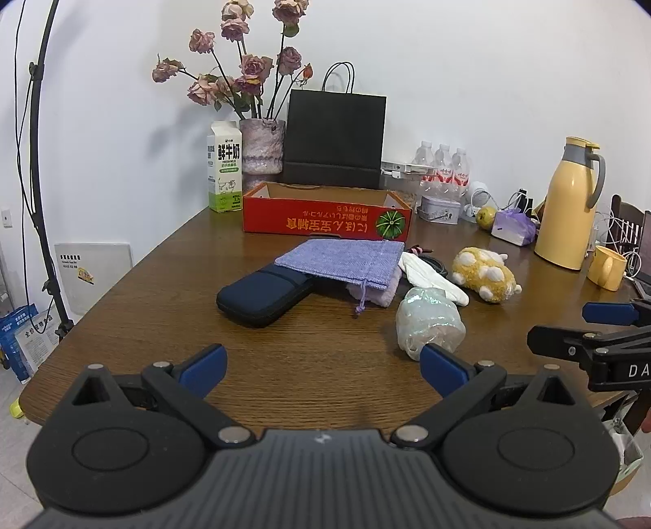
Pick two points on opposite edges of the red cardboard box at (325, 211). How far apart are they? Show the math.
Actual span ≈ 31.9 cm
Edges: (243, 206), (411, 217)
Span in the image = sqrt((411 - 243)^2 + (217 - 206)^2) = 168 px
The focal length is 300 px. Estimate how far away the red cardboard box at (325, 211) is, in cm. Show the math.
Distance from the camera = focal length * actual span / span in the image = 300 * 31.9 / 168 = 57.0 cm
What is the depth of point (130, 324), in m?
0.274
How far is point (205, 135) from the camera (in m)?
0.792
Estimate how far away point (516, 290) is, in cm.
35.8
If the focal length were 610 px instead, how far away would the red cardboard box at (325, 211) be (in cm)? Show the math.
Distance from the camera = focal length * actual span / span in the image = 610 * 31.9 / 168 = 115.8 cm
